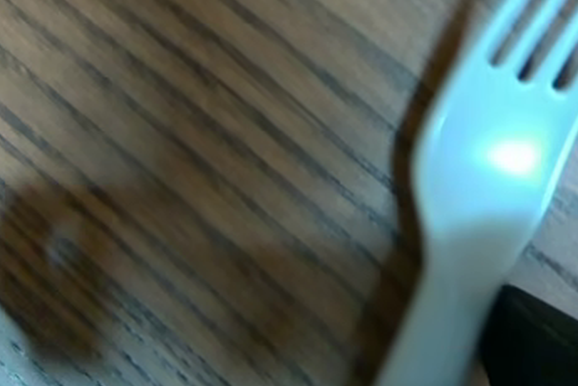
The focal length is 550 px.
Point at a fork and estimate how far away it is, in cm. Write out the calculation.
Position in the image: (508, 113)
Opposite edges: (418, 138), (548, 198)
Size in the image = sqrt((548 - 418)^2 + (198 - 138)^2) = 143 px
Real size: about 2.5 cm
Distance = focal length * real size / size in the image = 550 * 2.5 / 143 = 9.6 cm
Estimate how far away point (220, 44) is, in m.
0.101
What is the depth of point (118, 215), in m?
0.104
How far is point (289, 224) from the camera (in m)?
0.101
